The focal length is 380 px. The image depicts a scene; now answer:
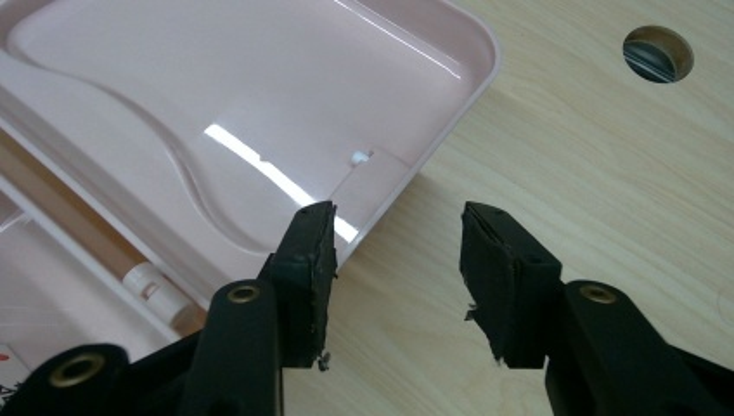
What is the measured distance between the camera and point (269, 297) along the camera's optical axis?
68mm

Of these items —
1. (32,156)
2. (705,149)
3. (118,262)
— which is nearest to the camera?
(118,262)

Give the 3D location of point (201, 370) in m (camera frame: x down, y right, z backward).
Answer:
(0.022, -0.023, -0.052)

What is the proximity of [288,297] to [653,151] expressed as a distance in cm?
28.3

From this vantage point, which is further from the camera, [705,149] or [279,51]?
[705,149]

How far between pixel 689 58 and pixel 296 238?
33.7cm

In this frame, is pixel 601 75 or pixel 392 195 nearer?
pixel 392 195

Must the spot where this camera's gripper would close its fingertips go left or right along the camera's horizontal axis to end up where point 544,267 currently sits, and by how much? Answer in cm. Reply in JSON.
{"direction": "right", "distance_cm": 2.4}

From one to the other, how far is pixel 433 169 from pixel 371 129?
99 mm

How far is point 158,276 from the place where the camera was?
109 mm

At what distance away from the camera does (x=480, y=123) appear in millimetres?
262

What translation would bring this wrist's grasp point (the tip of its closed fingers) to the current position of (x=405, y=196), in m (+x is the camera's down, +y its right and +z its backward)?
(-0.014, 0.017, -0.136)

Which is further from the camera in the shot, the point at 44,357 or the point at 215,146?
the point at 44,357

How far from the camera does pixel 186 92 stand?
0.550ft

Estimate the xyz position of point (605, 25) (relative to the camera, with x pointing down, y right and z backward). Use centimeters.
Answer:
(-13.8, 18.0, -28.2)

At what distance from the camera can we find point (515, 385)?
0.22 metres

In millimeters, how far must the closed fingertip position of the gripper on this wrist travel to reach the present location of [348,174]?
50

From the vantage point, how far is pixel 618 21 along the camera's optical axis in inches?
11.13

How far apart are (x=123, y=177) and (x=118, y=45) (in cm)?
8.0

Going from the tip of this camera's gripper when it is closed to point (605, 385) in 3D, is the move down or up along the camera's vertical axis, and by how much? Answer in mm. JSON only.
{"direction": "down", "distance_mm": 18}

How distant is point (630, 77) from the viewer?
270 mm

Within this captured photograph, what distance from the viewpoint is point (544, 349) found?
2.92 inches

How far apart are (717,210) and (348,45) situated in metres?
0.26

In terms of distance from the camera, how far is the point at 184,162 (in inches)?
5.87

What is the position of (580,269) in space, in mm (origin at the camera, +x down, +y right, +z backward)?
(39, 134, -234)

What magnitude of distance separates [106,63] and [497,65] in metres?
0.17

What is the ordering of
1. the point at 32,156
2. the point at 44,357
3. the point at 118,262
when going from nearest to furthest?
the point at 118,262
the point at 32,156
the point at 44,357
